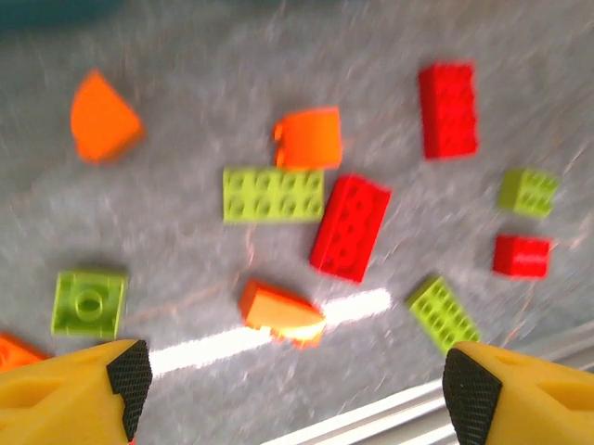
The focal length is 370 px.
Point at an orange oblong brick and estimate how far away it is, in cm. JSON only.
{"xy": [106, 125], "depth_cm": 17.8}
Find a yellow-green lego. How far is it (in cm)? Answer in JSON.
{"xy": [433, 305], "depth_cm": 26.6}
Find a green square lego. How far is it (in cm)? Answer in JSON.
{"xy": [89, 297], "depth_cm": 19.3}
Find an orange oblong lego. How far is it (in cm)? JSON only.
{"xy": [308, 138], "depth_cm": 21.4}
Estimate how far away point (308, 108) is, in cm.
23.8
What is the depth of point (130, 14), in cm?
20.5
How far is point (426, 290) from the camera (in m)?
0.264
